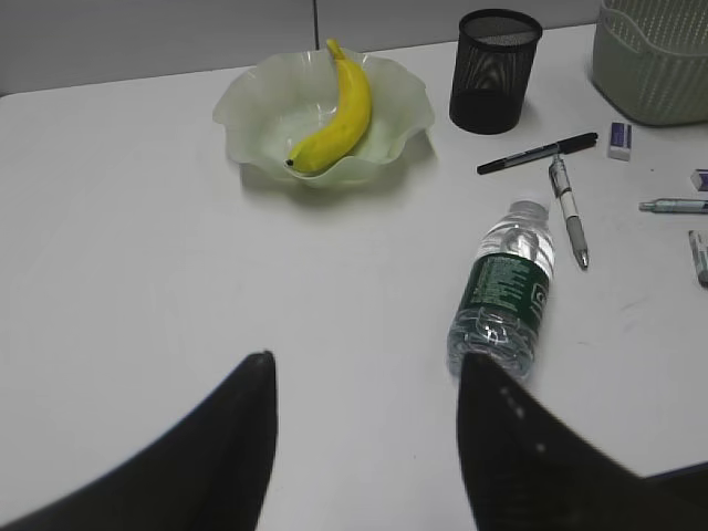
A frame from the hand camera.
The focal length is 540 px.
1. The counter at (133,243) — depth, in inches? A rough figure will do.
About 19 in
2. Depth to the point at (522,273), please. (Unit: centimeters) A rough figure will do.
About 37 cm
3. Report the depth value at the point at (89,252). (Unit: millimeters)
About 480 mm
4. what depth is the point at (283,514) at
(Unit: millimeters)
About 330 mm
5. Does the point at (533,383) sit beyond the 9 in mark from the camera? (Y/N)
Y
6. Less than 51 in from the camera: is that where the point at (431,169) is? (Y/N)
Y
